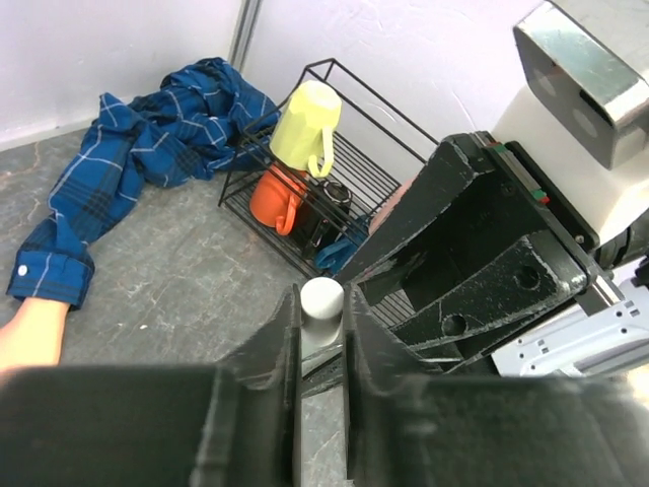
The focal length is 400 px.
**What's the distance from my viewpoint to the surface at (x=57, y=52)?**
0.581 m

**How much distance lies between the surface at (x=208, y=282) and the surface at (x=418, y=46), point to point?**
0.537 m

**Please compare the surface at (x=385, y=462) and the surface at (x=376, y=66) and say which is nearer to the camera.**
the surface at (x=385, y=462)

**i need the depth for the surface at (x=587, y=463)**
0.030 m

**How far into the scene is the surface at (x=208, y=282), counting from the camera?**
0.591 m

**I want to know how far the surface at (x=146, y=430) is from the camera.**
0.031 m

